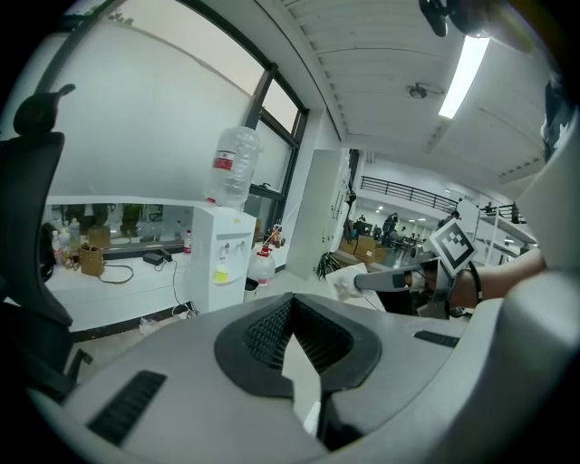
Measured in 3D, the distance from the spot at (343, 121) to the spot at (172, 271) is 3.62 meters.
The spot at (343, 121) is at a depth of 2.35 meters.
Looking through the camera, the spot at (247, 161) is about 0.72 meters away.
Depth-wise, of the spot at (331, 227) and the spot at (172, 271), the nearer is the spot at (172, 271).
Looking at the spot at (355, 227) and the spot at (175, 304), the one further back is the spot at (355, 227).
